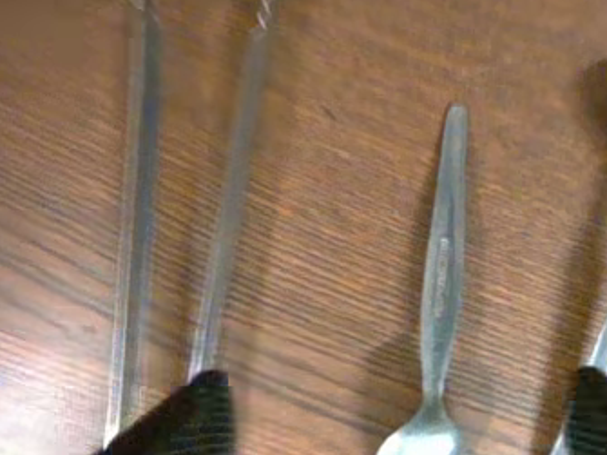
the loose spoon at [439, 281] camera range = 183 millimeters
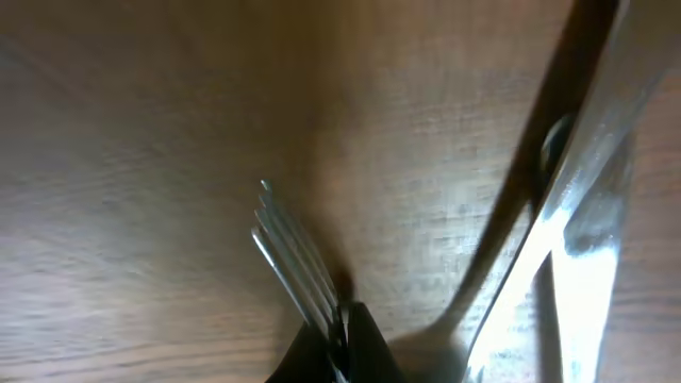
the spot at pixel [98, 120] camera range = 76 millimeters
